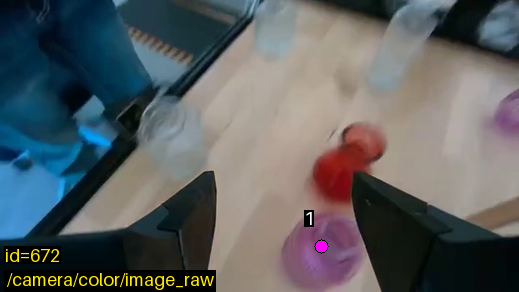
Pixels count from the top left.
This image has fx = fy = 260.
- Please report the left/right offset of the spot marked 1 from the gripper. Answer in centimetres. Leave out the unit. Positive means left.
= -3.7
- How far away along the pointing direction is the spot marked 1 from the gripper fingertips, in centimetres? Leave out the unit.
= 6.4
